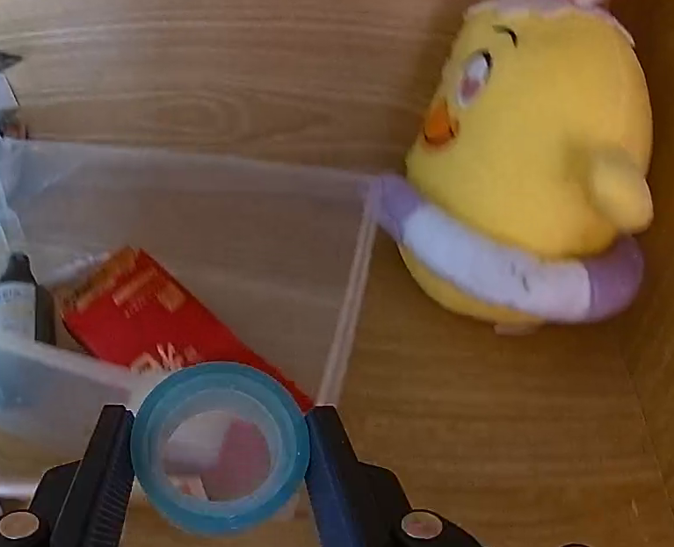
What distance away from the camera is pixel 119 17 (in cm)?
33.0

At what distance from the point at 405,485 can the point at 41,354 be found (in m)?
0.16

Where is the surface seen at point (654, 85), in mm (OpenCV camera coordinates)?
(189, -105, 261)

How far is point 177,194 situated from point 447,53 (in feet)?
0.67

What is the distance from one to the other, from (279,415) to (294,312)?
19.0cm

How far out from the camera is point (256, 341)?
281 millimetres

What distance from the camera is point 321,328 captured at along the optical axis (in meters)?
0.29

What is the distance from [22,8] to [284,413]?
376mm

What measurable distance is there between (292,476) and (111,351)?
0.16m

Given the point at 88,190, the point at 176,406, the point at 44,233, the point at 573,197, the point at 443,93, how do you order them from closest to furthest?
1. the point at 176,406
2. the point at 573,197
3. the point at 443,93
4. the point at 88,190
5. the point at 44,233

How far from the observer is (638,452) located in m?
0.24

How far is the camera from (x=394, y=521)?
84mm

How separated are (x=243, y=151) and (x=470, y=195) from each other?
203 mm

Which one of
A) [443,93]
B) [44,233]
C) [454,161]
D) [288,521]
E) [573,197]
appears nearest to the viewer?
[288,521]

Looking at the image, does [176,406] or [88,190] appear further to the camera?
[88,190]

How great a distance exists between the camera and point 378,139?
0.38m

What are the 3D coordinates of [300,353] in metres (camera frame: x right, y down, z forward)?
(-0.018, 0.041, 0.278)

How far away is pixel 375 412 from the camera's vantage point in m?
0.25

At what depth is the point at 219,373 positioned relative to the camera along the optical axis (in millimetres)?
113

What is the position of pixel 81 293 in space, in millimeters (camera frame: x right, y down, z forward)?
(-126, 10, 247)

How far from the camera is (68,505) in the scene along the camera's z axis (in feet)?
0.24

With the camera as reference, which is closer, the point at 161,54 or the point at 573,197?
the point at 573,197

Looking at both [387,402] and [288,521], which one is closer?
[288,521]
